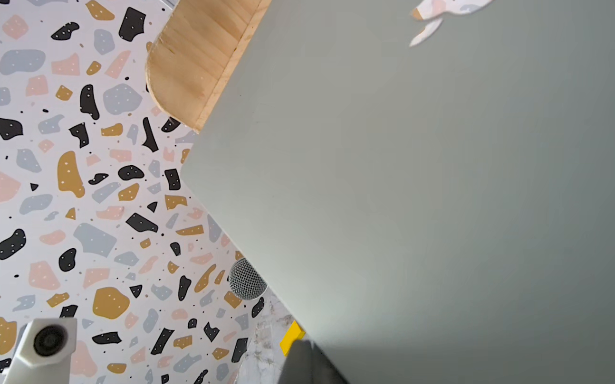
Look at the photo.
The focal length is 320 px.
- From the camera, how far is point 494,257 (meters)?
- 0.070 m or so.
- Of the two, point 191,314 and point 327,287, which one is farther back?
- Farther: point 191,314
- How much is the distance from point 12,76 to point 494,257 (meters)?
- roughly 0.691 m
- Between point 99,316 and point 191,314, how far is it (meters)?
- That's roughly 0.177 m.
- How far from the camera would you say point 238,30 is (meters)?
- Somewhere near 0.262 m.
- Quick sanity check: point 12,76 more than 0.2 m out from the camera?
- yes
